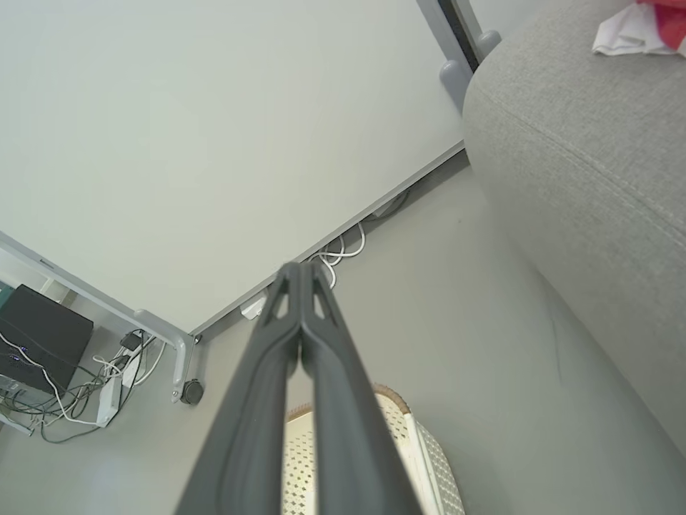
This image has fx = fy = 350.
Query: Which one is closer to the lens, the surface at (433,447) or the surface at (476,268), in this image?
(A) the surface at (476,268)
(B) the surface at (433,447)
Result: B
Query: Is the surface at (319,222) nearer to the camera than the surface at (429,412), or the other way round?
(A) the surface at (319,222)
(B) the surface at (429,412)
Result: B
Query: I'd like the distance from the camera to the surface at (71,104).
(A) 106.4 cm
(B) 57.9 cm
Result: B
Query: Need depth of the surface at (149,31) from the camera.
(A) 77.5 cm
(B) 26.3 cm
(C) 54.1 cm
(D) 37.7 cm
Result: C
